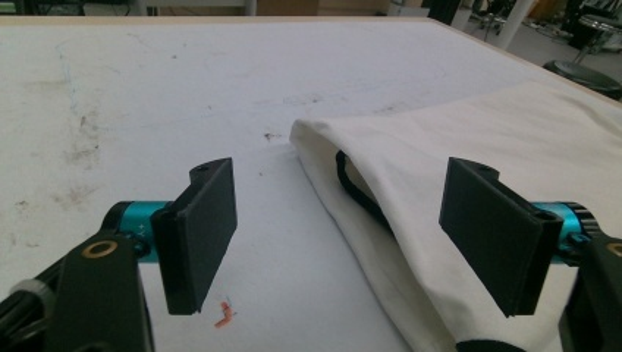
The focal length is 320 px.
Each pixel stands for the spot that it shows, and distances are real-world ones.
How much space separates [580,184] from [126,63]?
417mm

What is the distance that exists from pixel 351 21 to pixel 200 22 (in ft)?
0.827

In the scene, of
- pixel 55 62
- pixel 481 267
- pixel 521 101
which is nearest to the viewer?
pixel 481 267

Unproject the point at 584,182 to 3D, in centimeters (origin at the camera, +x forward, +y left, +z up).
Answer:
(27.5, -23.8, -0.6)

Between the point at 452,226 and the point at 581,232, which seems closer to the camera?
the point at 581,232

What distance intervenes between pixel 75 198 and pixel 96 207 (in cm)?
1.4

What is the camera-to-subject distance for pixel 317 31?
17.89 inches

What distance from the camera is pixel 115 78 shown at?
27.0 centimetres

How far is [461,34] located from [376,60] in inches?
11.82

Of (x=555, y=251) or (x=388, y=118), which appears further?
(x=388, y=118)

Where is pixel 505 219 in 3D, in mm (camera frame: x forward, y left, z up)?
(80, -49, -11)

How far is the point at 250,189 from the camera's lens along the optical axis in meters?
0.199

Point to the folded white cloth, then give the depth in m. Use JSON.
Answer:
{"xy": [471, 147], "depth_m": 0.284}

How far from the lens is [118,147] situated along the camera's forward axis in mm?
207

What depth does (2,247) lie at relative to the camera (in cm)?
14.6

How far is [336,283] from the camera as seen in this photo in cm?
16.1

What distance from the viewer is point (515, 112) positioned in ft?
1.183

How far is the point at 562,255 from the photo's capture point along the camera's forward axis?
76 mm
